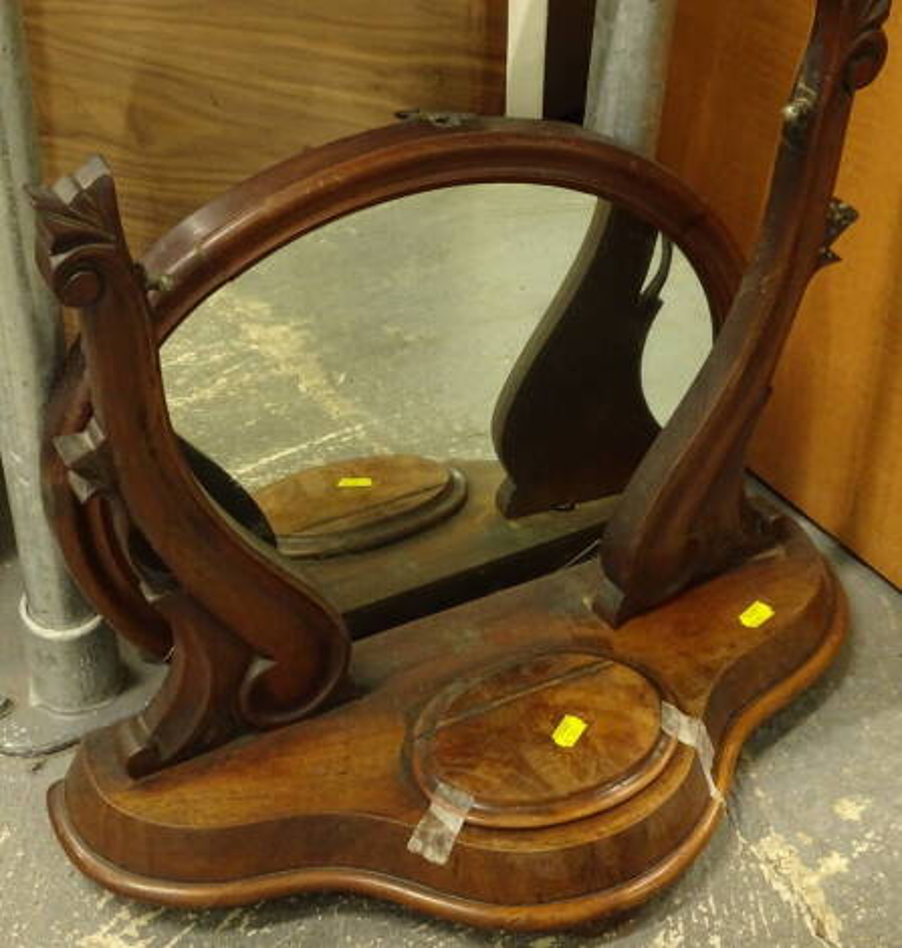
A straight line from the shaped wooden base at column 481, row 749 to the mirror glass at column 396, row 333 would be 0.65 m long.
Looking at the clear tape on lid at column 695, row 741 and the mirror glass, the camera sits closer to the clear tape on lid.
